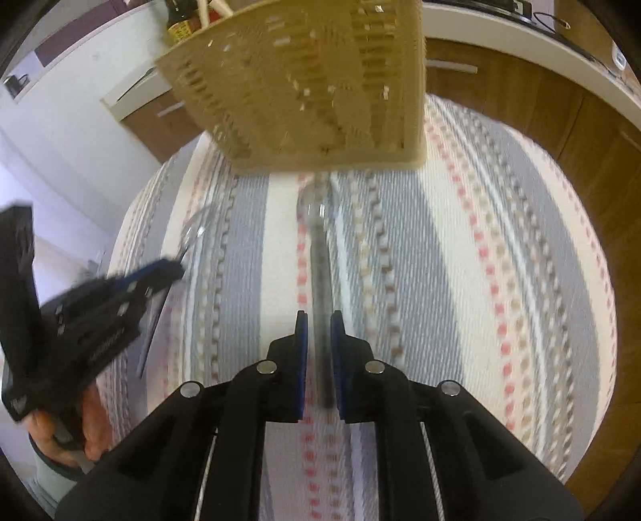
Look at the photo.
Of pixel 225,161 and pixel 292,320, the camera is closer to pixel 292,320.
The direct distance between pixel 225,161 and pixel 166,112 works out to 35.4 centimeters.
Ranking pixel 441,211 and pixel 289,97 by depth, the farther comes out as pixel 441,211.
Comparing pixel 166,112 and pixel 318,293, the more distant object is pixel 166,112.
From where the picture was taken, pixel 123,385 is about 16.9 centimeters away.
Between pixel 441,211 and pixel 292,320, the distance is 12.7 centimeters.
